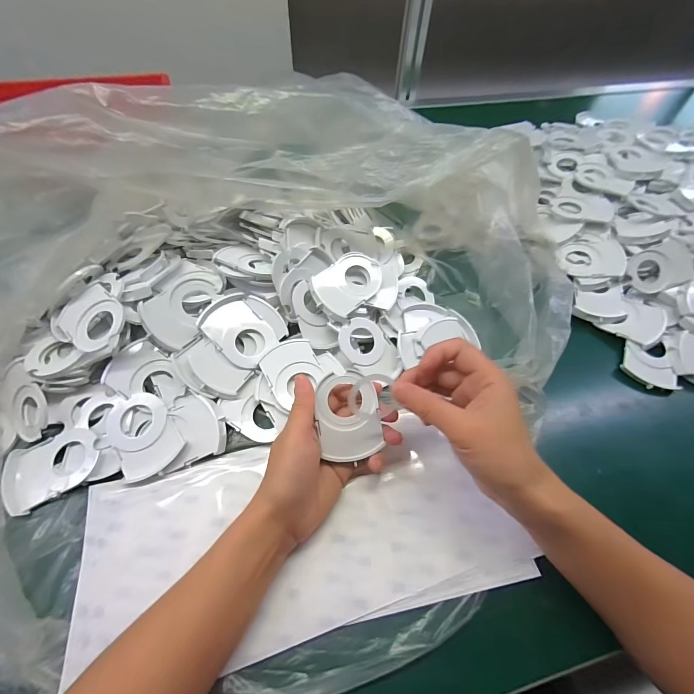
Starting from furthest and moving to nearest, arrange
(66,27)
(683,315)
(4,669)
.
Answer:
(66,27) → (683,315) → (4,669)

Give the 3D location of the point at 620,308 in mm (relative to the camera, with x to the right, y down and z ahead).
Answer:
(335, -47, 412)

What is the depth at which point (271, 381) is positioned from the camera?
0.33m

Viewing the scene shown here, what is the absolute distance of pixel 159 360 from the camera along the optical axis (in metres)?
0.34

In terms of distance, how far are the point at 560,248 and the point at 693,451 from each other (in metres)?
0.27

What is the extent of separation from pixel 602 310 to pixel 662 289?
0.08m

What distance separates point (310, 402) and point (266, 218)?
23.7 cm

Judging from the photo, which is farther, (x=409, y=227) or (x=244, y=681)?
(x=409, y=227)

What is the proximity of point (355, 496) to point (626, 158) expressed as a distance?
582mm

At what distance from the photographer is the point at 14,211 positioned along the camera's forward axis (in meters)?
0.33

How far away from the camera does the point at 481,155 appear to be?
0.37 m

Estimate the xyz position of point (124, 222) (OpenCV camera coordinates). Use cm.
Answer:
(-25.7, -14.4, 38.9)

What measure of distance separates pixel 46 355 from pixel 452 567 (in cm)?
41.5

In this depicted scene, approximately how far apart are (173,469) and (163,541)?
57 mm

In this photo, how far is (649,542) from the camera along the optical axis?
0.31 meters

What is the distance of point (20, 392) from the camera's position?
31.7 centimetres

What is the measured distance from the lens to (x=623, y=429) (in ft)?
1.16

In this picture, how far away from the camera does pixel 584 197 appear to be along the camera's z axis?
467 mm

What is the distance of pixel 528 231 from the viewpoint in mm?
453

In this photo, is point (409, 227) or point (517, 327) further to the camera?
point (409, 227)

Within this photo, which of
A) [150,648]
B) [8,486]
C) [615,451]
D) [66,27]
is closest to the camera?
[150,648]

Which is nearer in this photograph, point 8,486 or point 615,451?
point 8,486

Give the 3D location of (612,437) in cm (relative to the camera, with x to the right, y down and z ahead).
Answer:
(27.6, 9.4, 35.0)
